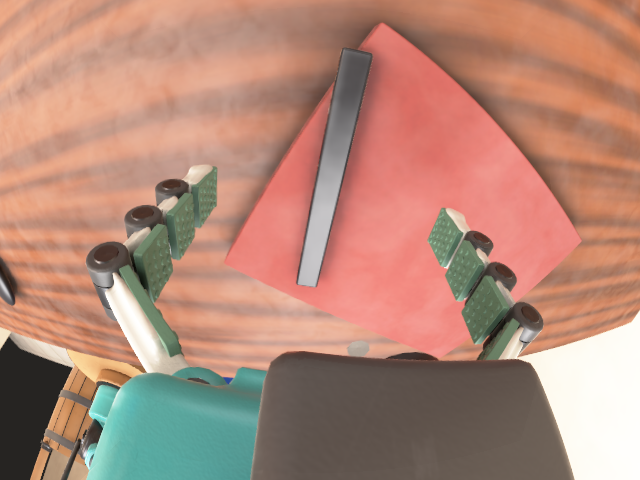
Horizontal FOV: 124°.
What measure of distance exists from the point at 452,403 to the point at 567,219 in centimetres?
28.8

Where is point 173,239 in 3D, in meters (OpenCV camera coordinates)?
(-0.056, 0.000, 0.104)

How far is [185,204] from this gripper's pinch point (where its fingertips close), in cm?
7.1

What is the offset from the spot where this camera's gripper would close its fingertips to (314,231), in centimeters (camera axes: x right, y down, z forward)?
(-0.9, 1.2, 6.1)

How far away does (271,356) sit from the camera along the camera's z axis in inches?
14.71

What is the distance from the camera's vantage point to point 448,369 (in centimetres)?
2.5

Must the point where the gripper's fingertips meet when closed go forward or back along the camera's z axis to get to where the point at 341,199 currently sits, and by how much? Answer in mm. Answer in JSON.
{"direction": "forward", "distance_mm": 59}

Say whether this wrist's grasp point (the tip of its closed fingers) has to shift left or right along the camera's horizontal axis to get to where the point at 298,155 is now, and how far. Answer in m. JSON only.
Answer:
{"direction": "left", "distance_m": 0.019}

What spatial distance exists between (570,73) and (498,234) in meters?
0.158

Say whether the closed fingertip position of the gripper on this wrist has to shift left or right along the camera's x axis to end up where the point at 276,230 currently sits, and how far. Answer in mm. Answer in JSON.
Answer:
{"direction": "left", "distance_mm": 38}

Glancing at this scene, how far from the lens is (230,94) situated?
188mm

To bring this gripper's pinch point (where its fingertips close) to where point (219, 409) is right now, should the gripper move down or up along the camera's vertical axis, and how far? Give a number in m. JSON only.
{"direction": "down", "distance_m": 0.043}

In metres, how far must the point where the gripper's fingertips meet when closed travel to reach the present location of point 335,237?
0.081

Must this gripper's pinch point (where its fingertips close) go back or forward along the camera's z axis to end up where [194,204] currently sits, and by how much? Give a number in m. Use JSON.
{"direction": "back", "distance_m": 0.026}

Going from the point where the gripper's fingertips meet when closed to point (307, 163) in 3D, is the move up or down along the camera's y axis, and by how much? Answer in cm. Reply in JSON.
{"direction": "up", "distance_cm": 3.3}

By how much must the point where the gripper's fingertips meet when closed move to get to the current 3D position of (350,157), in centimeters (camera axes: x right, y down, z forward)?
(1.5, -3.6, 4.1)

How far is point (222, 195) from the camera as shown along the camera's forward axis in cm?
23.6

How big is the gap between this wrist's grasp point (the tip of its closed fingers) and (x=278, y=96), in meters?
0.097

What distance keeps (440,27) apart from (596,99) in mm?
168

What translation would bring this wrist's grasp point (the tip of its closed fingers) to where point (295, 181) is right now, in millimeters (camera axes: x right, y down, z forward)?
(-22, -22, 52)
